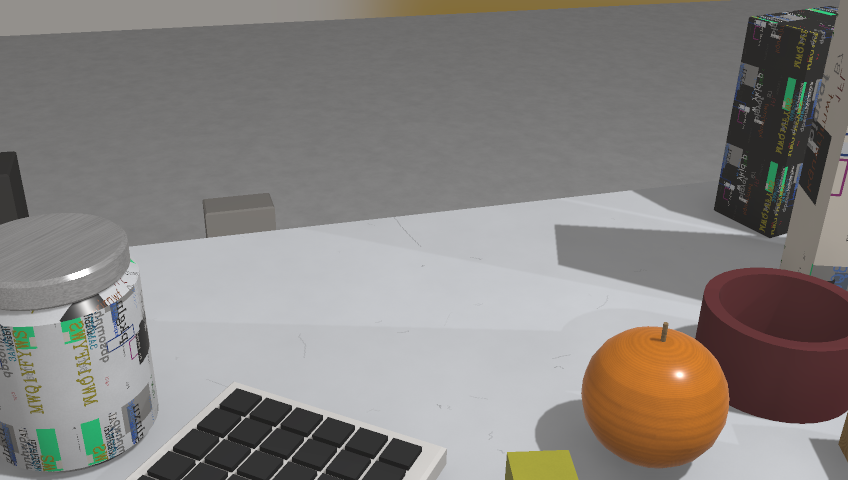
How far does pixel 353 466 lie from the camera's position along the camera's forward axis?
1.399 feet

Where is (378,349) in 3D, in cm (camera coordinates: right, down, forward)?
(-2.8, 6.8, 54.7)

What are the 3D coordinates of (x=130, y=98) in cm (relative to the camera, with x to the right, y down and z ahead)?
(-116.3, -56.1, 349.9)

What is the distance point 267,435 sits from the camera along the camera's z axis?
1.477ft

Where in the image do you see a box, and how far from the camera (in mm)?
[773,116], 667 mm

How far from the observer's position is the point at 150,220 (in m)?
2.514

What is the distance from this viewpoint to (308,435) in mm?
450

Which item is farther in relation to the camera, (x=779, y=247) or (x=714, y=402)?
(x=779, y=247)

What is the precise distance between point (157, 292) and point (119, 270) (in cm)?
18.5

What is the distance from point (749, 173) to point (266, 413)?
43.9 centimetres

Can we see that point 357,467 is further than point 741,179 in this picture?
No

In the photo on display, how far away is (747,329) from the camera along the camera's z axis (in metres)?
0.485

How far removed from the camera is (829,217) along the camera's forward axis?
545 mm

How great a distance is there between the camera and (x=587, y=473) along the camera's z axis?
0.450 m

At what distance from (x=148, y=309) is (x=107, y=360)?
6.42 inches

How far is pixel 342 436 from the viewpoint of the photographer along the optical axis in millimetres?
446

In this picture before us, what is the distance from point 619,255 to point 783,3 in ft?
17.534

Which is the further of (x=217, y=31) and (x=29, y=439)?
(x=217, y=31)
